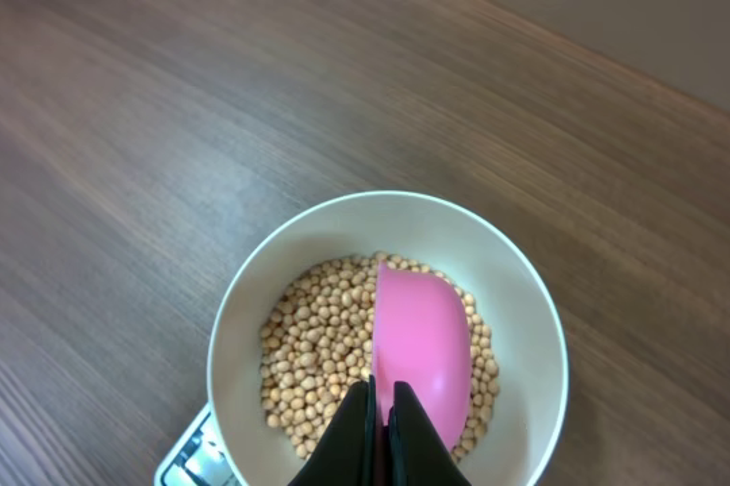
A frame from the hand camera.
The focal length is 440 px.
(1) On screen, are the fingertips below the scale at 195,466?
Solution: No
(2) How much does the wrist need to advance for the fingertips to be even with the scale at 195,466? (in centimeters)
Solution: 11.3 cm
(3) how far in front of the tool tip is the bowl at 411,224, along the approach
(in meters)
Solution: 0.161 m
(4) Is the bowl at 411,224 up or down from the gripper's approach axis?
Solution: Down
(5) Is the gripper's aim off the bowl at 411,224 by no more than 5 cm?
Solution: Yes
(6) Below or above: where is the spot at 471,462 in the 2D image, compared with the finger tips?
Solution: Below
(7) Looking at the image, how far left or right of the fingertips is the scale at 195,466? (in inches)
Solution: Left: 4.5 in
